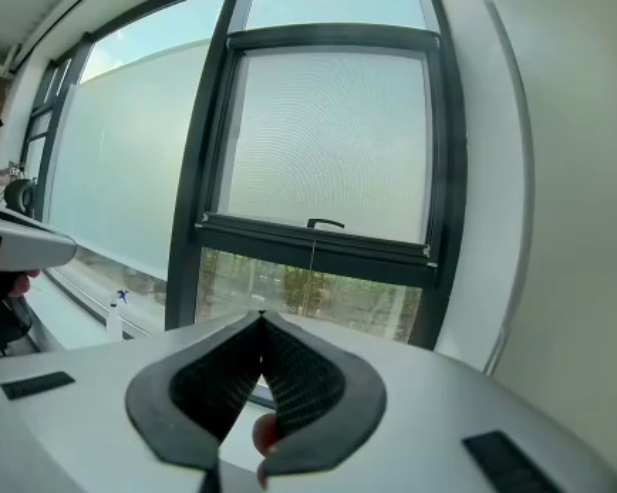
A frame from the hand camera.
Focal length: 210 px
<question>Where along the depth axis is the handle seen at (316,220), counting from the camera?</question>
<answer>730 millimeters</answer>
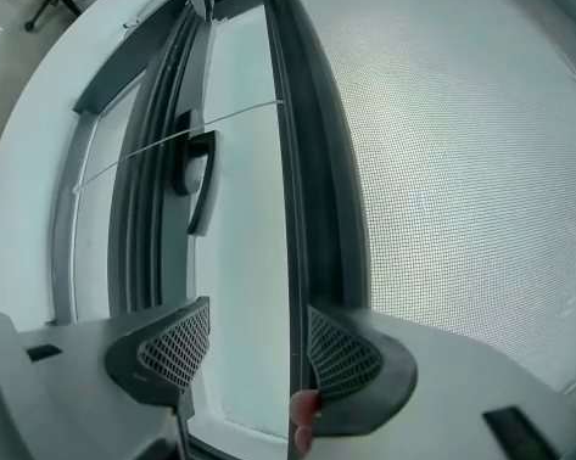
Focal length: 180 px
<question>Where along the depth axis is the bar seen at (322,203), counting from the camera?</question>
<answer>115 millimeters</answer>
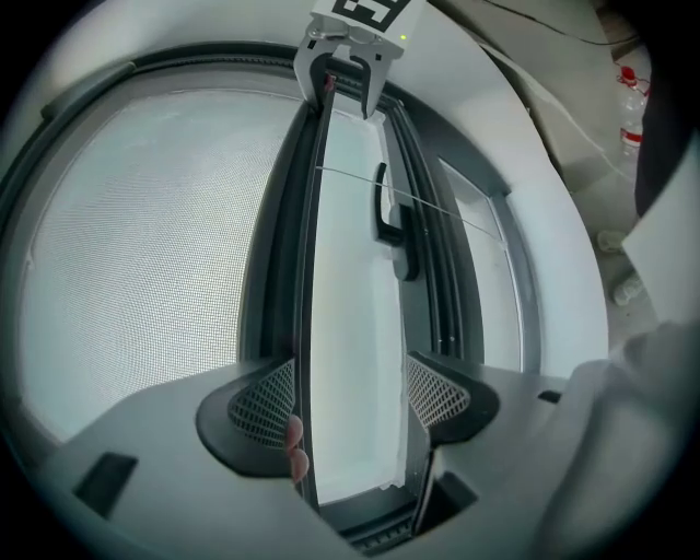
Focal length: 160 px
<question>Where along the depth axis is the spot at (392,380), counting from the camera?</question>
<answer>192 millimeters</answer>
